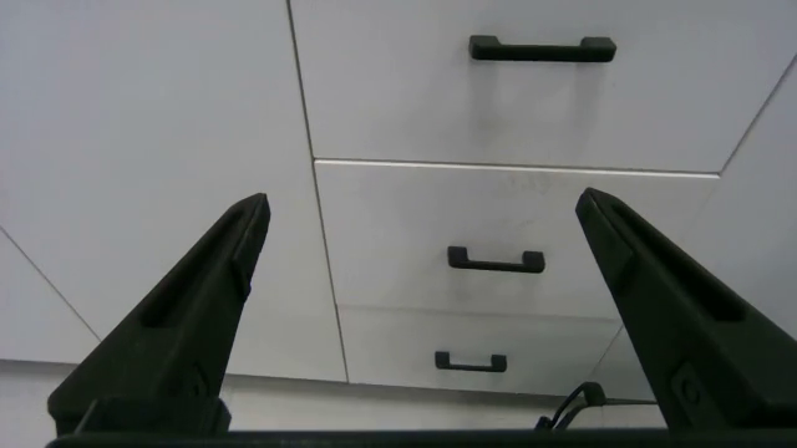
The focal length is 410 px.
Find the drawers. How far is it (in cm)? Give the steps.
Pixel: (372, 101)
Edge pixels: (305, 87), (773, 87)
Apparent size = 773 - 305 = 468 px
True size ~ 36.7 cm
Depth = focal length * true size / apparent size = 410 * 36.7 / 468 = 32.2 cm
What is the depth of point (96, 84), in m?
0.337
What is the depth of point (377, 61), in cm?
31.4
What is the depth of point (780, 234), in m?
0.407
